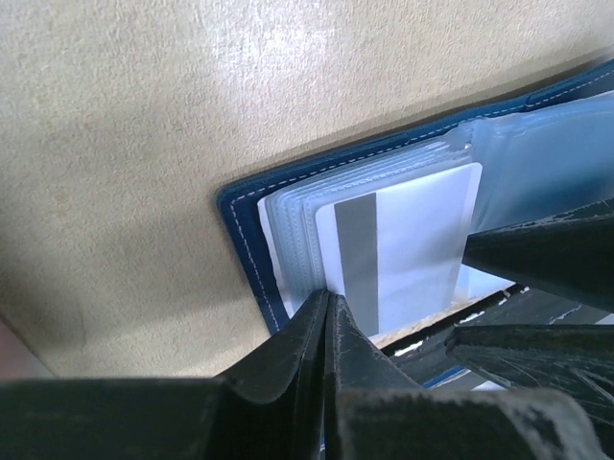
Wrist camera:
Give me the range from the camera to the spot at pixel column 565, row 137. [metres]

~0.132m

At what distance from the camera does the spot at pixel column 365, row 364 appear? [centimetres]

~8.2cm

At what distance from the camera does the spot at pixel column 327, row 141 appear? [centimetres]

~12.0cm

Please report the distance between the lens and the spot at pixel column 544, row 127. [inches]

~5.0in

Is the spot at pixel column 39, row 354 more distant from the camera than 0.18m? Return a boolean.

false

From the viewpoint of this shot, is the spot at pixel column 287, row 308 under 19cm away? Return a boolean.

true

